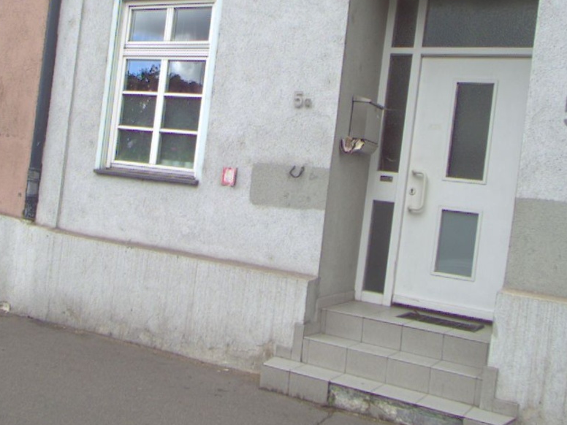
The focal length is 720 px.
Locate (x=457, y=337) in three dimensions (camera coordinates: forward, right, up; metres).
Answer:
(5.57, 1.28, -0.90)

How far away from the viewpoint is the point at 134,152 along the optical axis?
676cm

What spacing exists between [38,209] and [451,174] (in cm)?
390

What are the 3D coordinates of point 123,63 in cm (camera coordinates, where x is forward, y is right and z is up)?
(675, -154, 137)

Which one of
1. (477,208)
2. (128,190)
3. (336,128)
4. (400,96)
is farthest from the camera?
(400,96)

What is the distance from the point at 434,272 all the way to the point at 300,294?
4.41 ft

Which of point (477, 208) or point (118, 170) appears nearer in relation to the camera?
point (477, 208)

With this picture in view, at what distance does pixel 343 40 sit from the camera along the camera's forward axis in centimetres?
570

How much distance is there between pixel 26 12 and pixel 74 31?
63 cm

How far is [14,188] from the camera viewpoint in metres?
7.04

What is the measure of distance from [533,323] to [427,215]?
5.43ft

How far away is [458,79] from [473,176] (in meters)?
1.47

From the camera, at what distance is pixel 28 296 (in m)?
6.85

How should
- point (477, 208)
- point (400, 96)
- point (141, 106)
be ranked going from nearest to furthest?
point (477, 208)
point (141, 106)
point (400, 96)

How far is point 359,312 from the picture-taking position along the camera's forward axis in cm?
621

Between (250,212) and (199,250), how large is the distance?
602mm

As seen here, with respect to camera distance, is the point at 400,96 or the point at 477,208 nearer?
the point at 477,208

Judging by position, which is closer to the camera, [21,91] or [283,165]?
[283,165]

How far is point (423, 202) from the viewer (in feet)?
20.8

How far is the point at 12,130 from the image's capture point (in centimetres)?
708

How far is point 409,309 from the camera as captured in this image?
630 centimetres

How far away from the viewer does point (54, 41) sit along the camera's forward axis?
6866mm

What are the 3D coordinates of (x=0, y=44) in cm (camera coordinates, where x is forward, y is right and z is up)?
(718, -293, 168)
